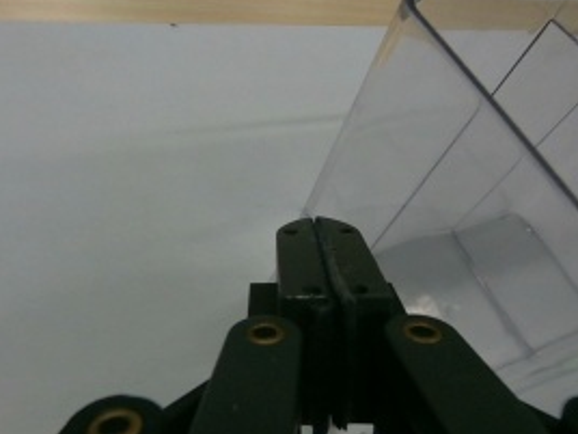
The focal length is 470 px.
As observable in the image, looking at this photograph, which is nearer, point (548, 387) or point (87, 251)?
point (87, 251)

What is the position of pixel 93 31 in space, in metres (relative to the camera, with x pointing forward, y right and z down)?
(0.206, -0.087, -0.082)

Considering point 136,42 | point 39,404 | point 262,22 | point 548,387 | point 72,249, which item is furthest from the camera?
point 262,22

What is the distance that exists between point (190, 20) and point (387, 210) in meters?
0.176

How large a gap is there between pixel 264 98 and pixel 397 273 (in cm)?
10.1

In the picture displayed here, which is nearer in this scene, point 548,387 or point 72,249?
point 72,249

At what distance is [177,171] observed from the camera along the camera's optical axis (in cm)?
17.3

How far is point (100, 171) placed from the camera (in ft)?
0.537

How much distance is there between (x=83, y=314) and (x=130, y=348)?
0.017 metres

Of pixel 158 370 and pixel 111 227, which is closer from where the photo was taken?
pixel 158 370

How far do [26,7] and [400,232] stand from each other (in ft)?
0.698

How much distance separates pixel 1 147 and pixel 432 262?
0.497ft

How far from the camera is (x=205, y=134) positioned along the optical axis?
0.617 ft

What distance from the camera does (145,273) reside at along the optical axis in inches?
5.76

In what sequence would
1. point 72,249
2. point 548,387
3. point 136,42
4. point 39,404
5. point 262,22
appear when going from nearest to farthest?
point 39,404 → point 72,249 → point 548,387 → point 136,42 → point 262,22

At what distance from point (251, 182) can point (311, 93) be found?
6.6 centimetres

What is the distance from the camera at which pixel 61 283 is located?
0.449 ft

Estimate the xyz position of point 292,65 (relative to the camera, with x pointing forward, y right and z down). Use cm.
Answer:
(23.1, 0.1, -7.4)

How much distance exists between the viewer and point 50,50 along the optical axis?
19.1 cm

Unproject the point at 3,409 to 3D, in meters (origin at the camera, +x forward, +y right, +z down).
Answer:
(0.114, -0.072, 0.048)

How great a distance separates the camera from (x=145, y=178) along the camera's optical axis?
16.8 cm

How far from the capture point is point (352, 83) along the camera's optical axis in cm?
23.6

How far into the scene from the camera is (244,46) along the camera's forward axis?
0.755 feet
